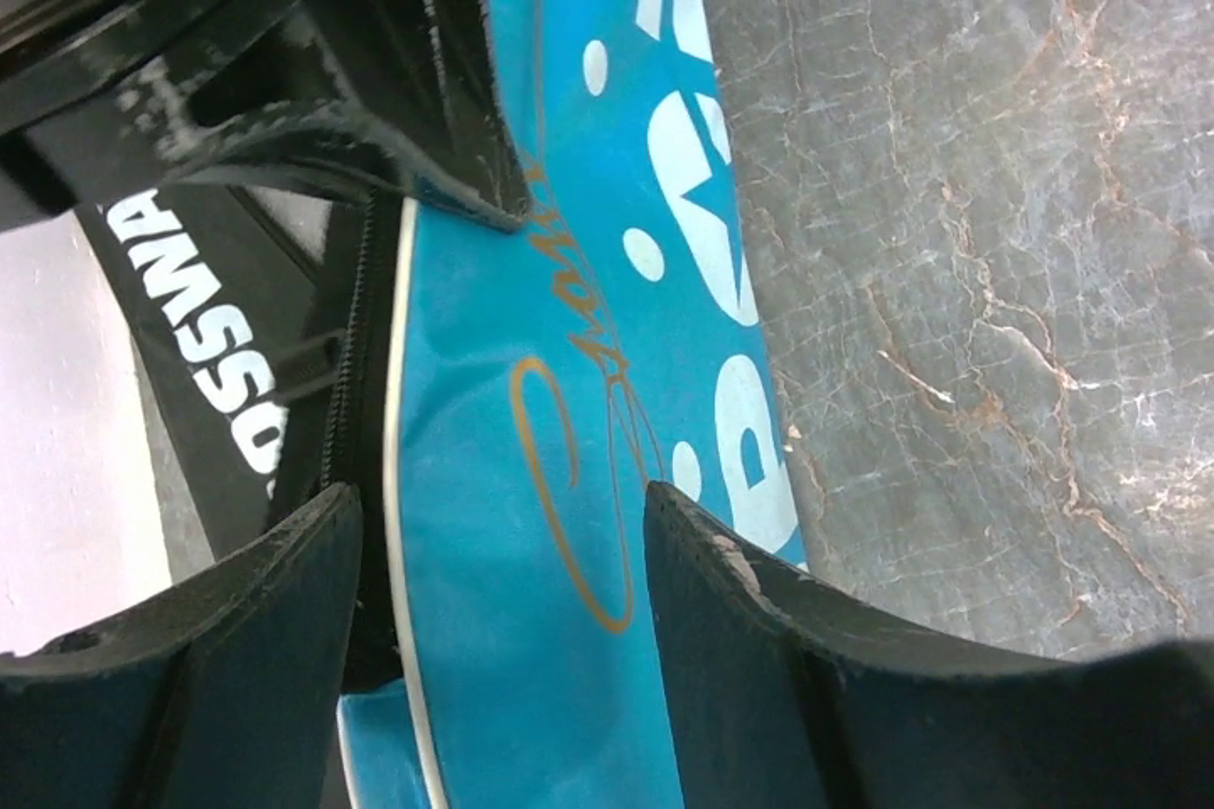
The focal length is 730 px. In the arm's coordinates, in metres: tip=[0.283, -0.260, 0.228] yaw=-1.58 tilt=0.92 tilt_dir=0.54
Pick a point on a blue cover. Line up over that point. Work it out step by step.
Blue cover: at (585, 383)
Spot straight below the gripper: (569, 472)
Offset right in the picture ≈ -0.005 m, after correcting for the viewing angle (in raw pixels, the point is right of the landing spot)
Offset up in the picture ≈ 0.019 m
Picture right, in the arm's axes = (cos(yaw), sin(yaw)) = (cos(-1.58), sin(-1.58)) = (-0.009, -1.000)
Picture up, in the arm's axes = (-sin(yaw), cos(yaw)) = (1.000, -0.009)
Move = offset right × picture right + offset up × picture up = -0.005 × (-0.009, -1.000) + 0.019 × (1.000, -0.009) = (0.019, 0.005) m
Goal = tip + move = (0.283, -0.260) + (0.019, 0.005) = (0.302, -0.255) m
Length of the move = √(0.019² + 0.005²) = 0.01965 m
Lined up before moving (within 0.02 m)? 0.01965 < 0.02, so yes
